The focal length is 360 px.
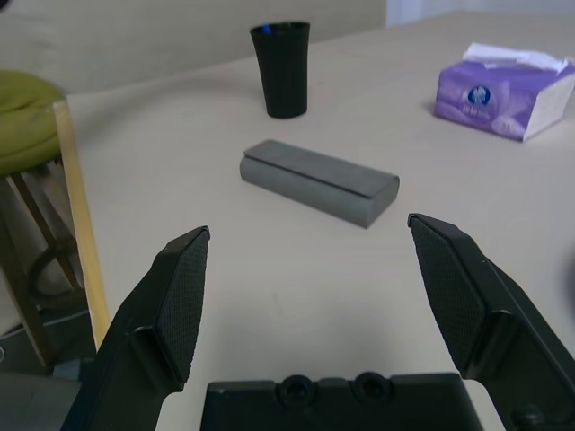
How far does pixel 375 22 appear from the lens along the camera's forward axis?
1.226 meters

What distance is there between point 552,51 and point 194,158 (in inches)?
28.09

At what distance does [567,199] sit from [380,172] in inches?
6.66

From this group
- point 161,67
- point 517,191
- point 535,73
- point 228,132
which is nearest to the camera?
point 517,191

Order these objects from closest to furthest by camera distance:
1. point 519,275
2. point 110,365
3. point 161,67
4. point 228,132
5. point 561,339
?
1. point 110,365
2. point 561,339
3. point 519,275
4. point 228,132
5. point 161,67

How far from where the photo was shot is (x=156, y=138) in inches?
19.94

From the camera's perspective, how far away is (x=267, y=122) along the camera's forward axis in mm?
519

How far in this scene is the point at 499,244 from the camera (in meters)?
0.278

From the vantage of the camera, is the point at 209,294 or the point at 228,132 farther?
the point at 228,132

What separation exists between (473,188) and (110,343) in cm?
35.1

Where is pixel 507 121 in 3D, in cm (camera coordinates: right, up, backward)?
(25.8, 10.7, -40.2)

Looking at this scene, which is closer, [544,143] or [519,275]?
[519,275]

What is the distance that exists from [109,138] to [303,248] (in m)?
0.380

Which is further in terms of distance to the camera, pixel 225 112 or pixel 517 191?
pixel 225 112

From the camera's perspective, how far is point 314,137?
18.30 inches

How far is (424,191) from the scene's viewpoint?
13.55 inches

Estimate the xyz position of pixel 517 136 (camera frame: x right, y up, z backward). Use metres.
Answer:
(0.270, 0.089, -0.400)

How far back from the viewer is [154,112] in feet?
1.945

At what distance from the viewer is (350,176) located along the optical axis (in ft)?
1.064

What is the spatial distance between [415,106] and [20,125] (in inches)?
31.19

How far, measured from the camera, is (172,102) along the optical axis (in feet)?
2.046

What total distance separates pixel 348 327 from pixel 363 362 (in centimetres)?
2.6

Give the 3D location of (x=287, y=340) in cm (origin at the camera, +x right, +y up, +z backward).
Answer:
(0.4, -8.1, -22.7)
